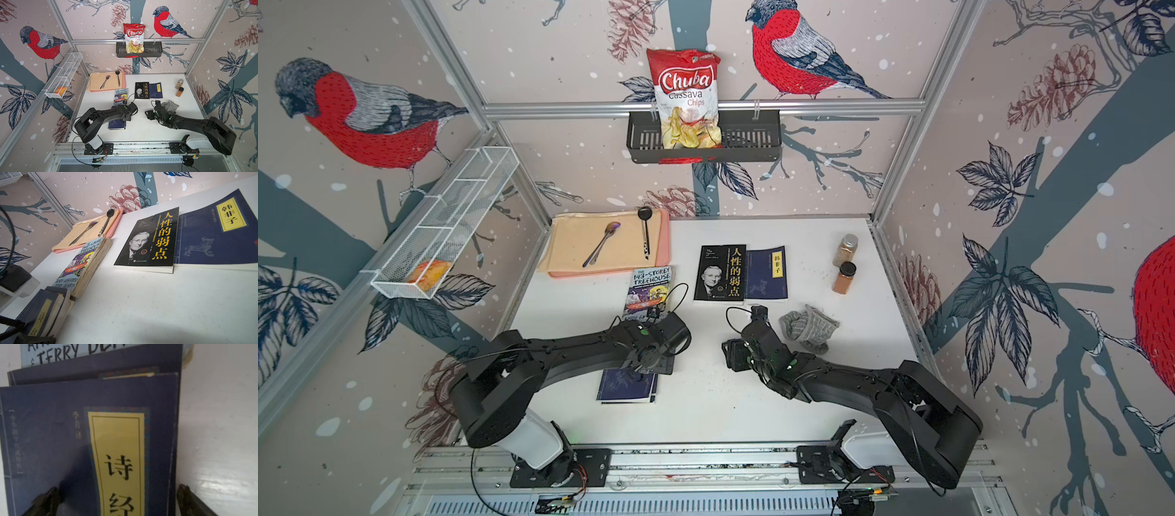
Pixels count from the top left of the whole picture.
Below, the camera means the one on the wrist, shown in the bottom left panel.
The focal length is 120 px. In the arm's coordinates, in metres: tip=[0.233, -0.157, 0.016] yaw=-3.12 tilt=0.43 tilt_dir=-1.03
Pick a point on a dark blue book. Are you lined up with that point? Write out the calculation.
Dark blue book: pixel (48, 431)
Spot straight below the gripper: (116, 491)
Offset right in the picture ≈ -0.049 m
Offset up in the picture ≈ 0.044 m
Picture right, in the arm's axes = (cos(yaw), sin(yaw)) = (cos(-3.12), sin(-3.12)) = (-1.000, -0.022)
Picture up, in the arm's axes = (-sin(yaw), cos(yaw)) = (0.022, -1.000)
Move = offset right × picture right + offset up × picture up = -0.049 × (-1.000, -0.022) + 0.044 × (0.022, -1.000) = (0.050, -0.043) m
New position = tip + move = (0.233, -0.157) + (0.050, -0.043) = (0.283, -0.200) m
Distance to move = √(0.050² + (-0.043)²) = 0.066 m
Lined up (within 0.02 m)? 0.066 ≥ 0.02, so no
